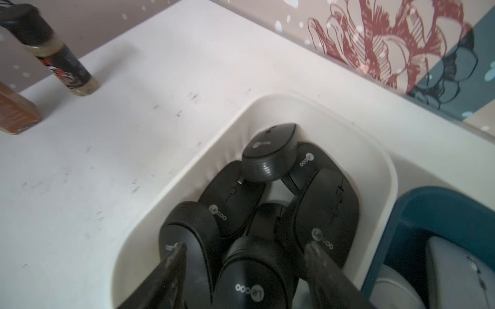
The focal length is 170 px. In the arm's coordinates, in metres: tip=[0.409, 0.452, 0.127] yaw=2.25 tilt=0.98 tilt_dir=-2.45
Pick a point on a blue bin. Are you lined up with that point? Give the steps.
Blue bin: at (432, 210)
Where the gripper would land if lowered straight down: (247, 253)
Offset right in the image ≈ 0.178 m
Offset up in the image ≈ 0.035 m
Image right, in the arm's axes = (cos(yaw), sin(yaw)) = (cos(2.25), sin(2.25)) = (-0.628, 0.778)
Image up, in the arm's axes = (-sin(yaw), cos(yaw)) = (-0.778, -0.628)
Move = offset right × image right + offset up × image up = 0.178 × (-0.628, 0.778) + 0.035 × (-0.778, -0.628) = (-0.139, 0.117) m
Goal = tip + move = (0.409, 0.452) + (-0.139, 0.117) = (0.270, 0.569) m
Distance to move = √((-0.139)² + 0.117²) = 0.182 m
Lined up (within 0.02 m)? 0.182 ≥ 0.02, so no
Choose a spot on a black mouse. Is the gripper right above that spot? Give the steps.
Black mouse: at (231, 196)
Where the gripper would land if lowered straight down: (247, 253)
Offset right in the image ≈ -0.018 m
Offset up in the image ≈ 0.049 m
Image right, in the arm's axes = (cos(yaw), sin(yaw)) = (cos(2.25), sin(2.25)) = (-0.628, 0.778)
Image up, in the arm's axes = (-sin(yaw), cos(yaw)) = (-0.778, -0.628)
Move = offset right × image right + offset up × image up = -0.018 × (-0.628, 0.778) + 0.049 × (-0.778, -0.628) = (-0.027, -0.045) m
Goal = tip + move = (0.409, 0.452) + (-0.027, -0.045) = (0.382, 0.407) m
Distance to move = √((-0.027)² + (-0.045)²) = 0.052 m
Lined up (within 0.02 m)? 0.052 ≥ 0.02, so no
